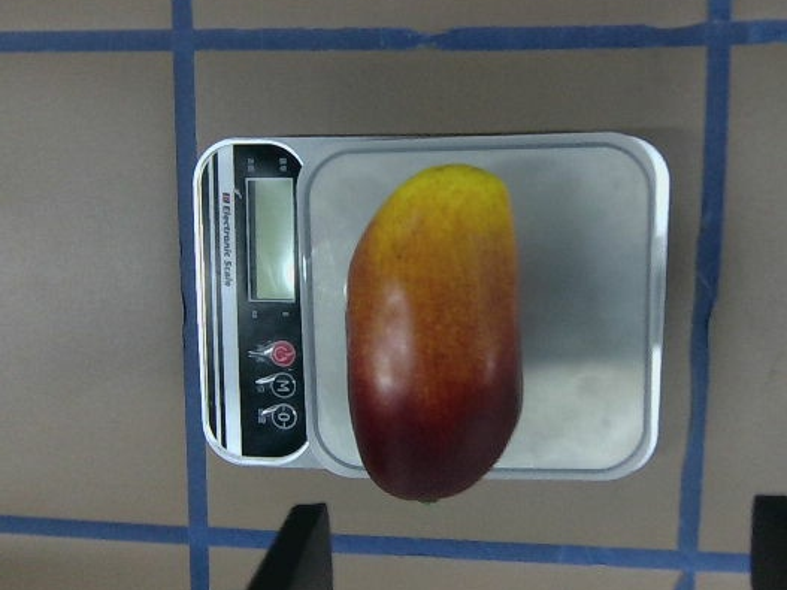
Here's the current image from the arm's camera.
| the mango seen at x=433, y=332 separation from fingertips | 8.1 cm |
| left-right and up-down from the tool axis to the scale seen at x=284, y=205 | 10.2 cm left, 6.8 cm up |
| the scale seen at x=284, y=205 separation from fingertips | 19.8 cm |
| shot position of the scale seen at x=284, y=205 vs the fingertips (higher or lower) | higher |
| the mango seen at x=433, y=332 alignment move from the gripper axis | 2.9 cm left, 2.8 cm up |
